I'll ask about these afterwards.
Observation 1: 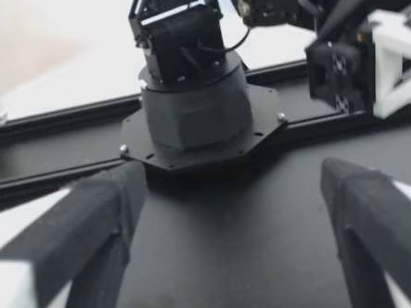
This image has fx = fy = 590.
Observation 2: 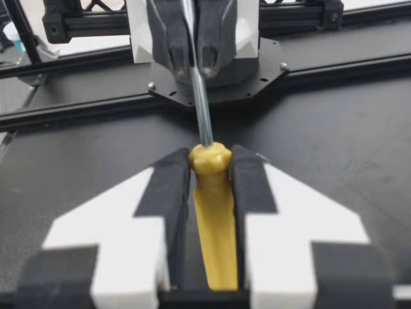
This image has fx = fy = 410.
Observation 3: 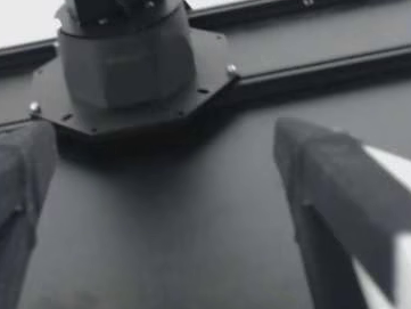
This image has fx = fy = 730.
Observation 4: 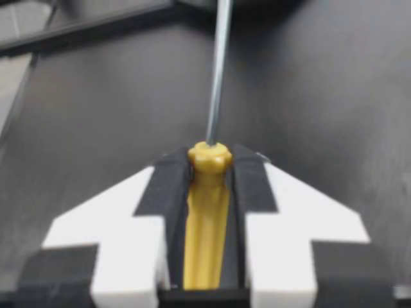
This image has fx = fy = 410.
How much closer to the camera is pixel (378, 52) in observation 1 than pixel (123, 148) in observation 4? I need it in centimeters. 9.1 cm.
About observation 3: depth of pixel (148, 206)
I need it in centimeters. 57.6 cm.
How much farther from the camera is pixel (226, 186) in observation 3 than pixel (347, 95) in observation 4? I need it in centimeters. 18.6 cm.
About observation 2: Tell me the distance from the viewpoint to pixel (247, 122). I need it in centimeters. 53.4 cm.
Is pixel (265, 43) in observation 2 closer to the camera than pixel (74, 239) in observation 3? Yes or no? No.
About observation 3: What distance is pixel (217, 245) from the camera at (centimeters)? 52.6 cm.
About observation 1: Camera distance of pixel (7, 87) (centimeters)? 85.6 cm.
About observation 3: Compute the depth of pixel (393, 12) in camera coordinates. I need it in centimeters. 81.0 cm.
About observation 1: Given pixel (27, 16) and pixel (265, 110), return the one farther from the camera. Pixel (27, 16).
